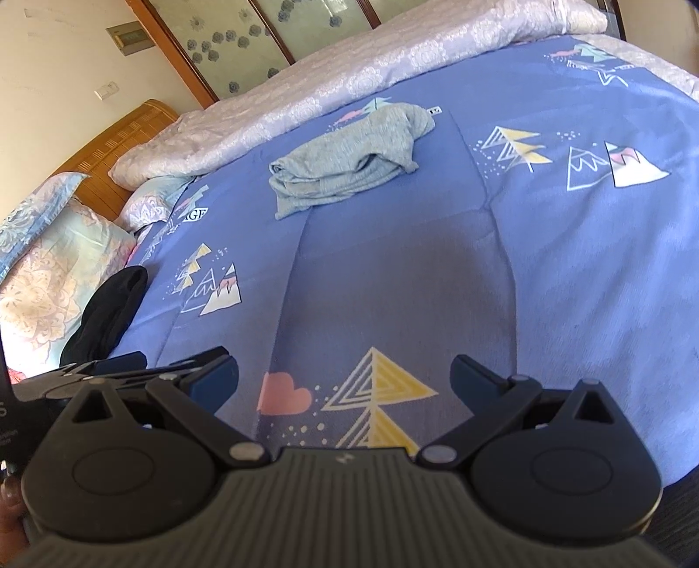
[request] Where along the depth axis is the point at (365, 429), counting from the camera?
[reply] 218 mm
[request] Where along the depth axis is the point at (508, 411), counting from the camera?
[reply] 69 mm
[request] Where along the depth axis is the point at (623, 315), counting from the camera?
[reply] 170 mm
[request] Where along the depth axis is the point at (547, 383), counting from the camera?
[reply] 177 mm
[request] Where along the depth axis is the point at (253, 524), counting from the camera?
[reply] 38 mm
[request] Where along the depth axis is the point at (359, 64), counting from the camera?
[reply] 764 mm
